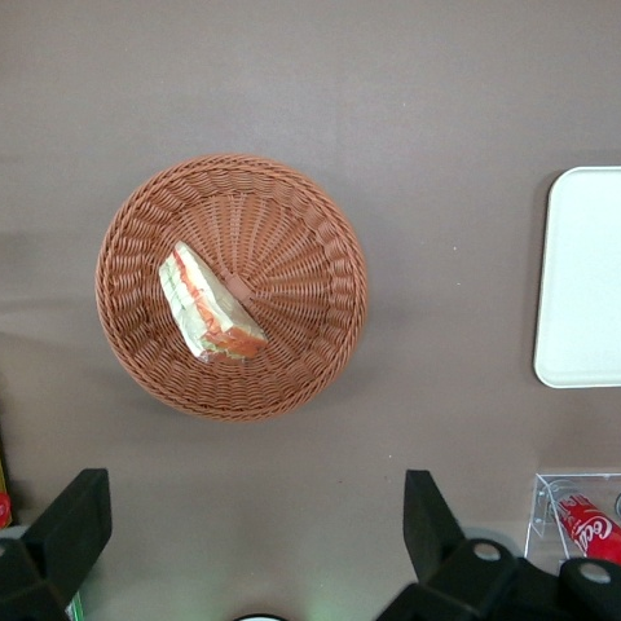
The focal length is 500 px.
Forward distance along the tool axis, fingertips to the basket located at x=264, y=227 in millimetres? Roughly is fine. -> 425 mm
In the gripper's frame of reference, is the basket up or down from the jaws' axis, and how much in millimetres? Roughly is fine. -> up by 85 mm
